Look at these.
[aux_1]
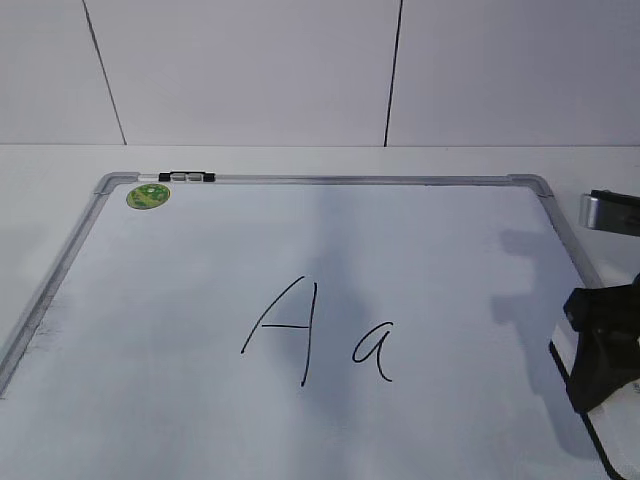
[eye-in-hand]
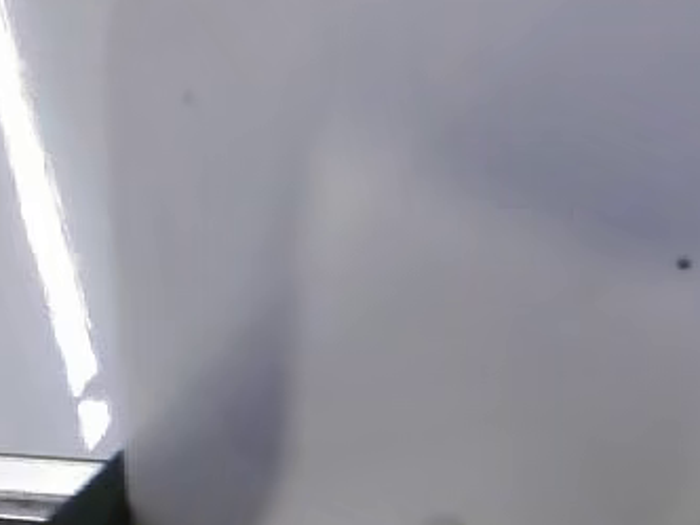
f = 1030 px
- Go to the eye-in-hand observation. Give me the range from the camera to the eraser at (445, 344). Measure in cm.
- 9.2 cm
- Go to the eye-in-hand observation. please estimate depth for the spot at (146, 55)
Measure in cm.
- 8.7 cm
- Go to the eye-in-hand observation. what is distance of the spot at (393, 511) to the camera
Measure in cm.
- 9.7 cm
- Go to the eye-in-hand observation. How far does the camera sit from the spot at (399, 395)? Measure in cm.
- 9.4 cm
